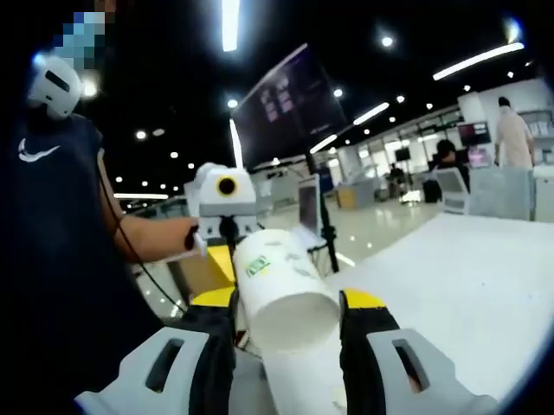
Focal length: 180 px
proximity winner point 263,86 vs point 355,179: point 263,86
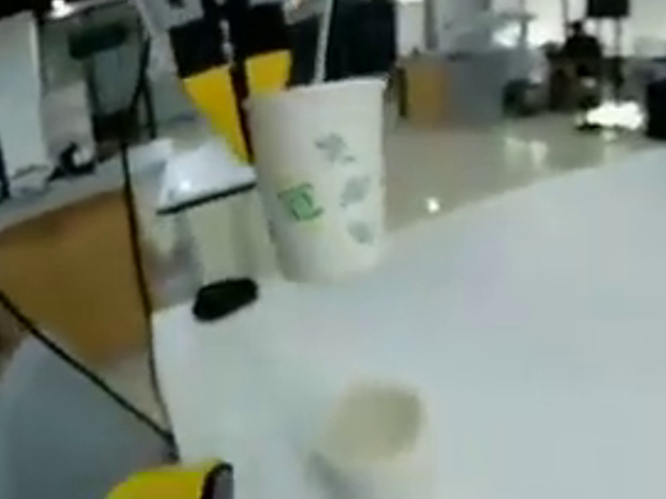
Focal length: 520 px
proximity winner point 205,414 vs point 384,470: point 384,470
